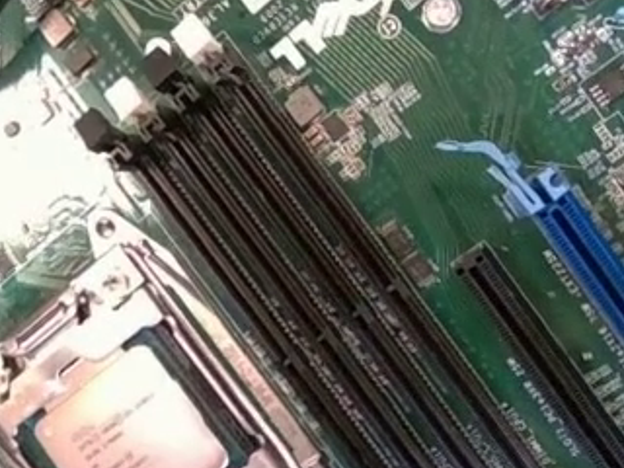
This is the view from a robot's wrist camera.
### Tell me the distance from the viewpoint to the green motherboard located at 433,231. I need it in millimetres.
About 179 millimetres.

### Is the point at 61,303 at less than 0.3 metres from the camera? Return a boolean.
True

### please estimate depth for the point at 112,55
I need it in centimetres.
I'd estimate 18.9 centimetres.

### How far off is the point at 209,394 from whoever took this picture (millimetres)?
Depth: 186 millimetres.

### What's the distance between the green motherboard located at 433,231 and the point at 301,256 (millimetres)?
Around 31 millimetres, point to point.

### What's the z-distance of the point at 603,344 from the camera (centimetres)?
Depth: 17.5 centimetres.

